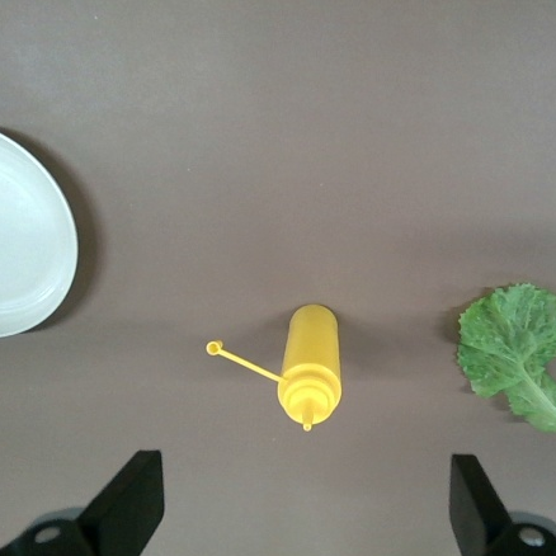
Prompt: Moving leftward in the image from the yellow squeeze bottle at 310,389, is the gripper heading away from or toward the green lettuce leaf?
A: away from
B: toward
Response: A

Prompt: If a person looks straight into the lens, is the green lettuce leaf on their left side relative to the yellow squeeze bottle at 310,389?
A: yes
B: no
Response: A

